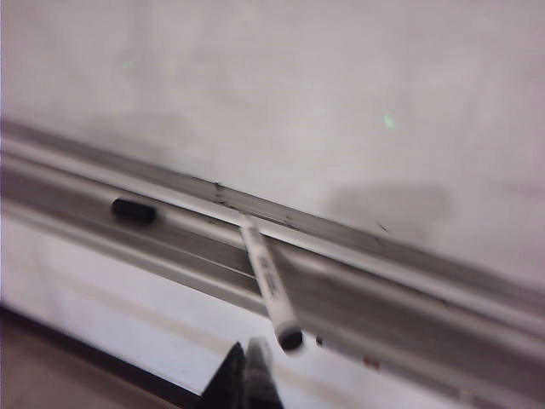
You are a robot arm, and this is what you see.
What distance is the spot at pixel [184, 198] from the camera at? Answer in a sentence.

The photo places the spot at pixel [184, 198] at a depth of 0.331 metres.

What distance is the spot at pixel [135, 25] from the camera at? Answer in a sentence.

The photo places the spot at pixel [135, 25] at a depth of 0.268 metres.

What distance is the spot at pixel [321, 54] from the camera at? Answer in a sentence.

The photo places the spot at pixel [321, 54] at a depth of 0.233 metres.

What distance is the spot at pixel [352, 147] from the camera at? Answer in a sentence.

The photo places the spot at pixel [352, 147] at a depth of 0.257 metres.

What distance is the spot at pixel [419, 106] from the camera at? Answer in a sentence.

The photo places the spot at pixel [419, 106] at a depth of 0.228 metres.

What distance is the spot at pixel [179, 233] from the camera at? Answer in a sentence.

The photo places the spot at pixel [179, 233] at a depth of 0.319 metres.

